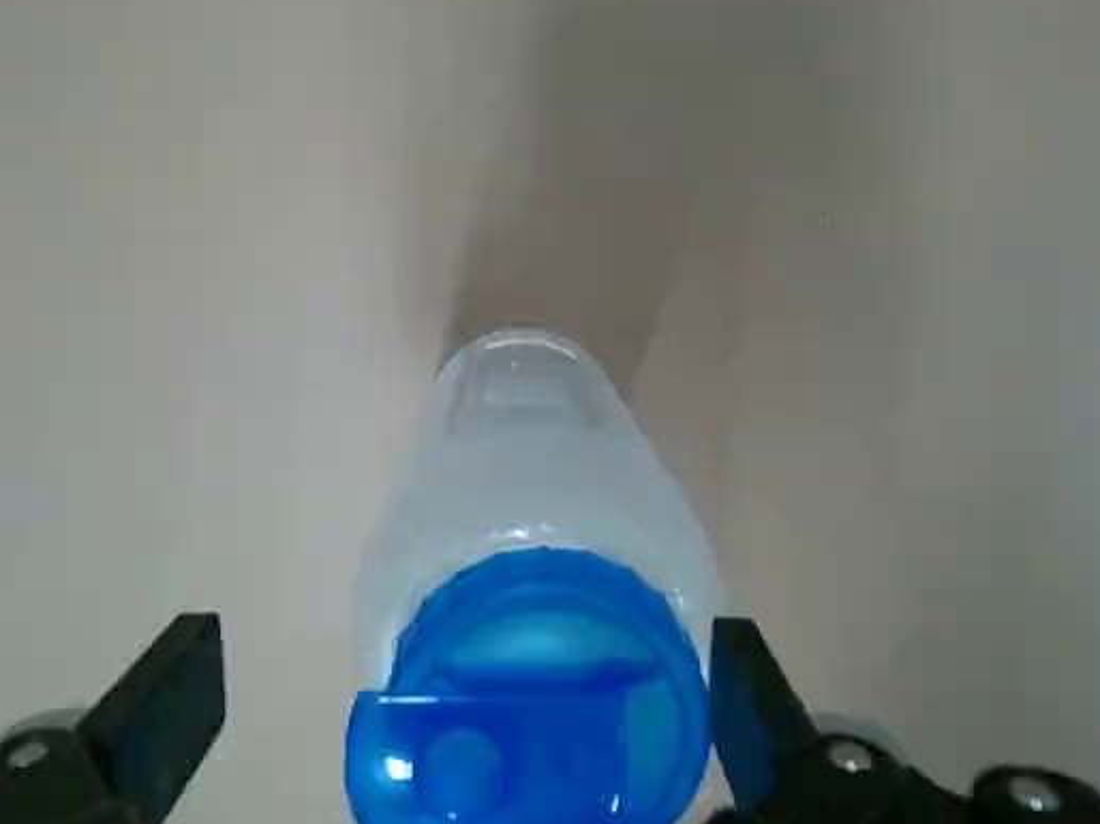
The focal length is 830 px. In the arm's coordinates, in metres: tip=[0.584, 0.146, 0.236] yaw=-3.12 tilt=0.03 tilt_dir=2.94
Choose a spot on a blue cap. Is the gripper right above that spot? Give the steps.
Blue cap: pixel (533, 728)
Spot straight below the gripper: (471, 629)
Gap right in the image ~ 0.011 m
Gap up in the image ~ -0.011 m
Image right, in the arm's axes = (cos(yaw), sin(yaw)) = (cos(-3.12), sin(-3.12)) = (-1.000, -0.022)
Image up, in the arm's axes = (-sin(yaw), cos(yaw)) = (0.022, -1.000)
Move = gap right * image right + gap up * image up = 0.011 * (-1.000, -0.022) + (-0.011) * (0.022, -1.000) = (-0.011, 0.011) m
New position = tip + move = (0.584, 0.146) + (-0.011, 0.011) = (0.573, 0.157) m
Length of the move = sqrt((-0.011)**2 + 0.011**2) = 0.016 m
Lined up (within 0.02 m)? 0.016 < 0.02, so yes
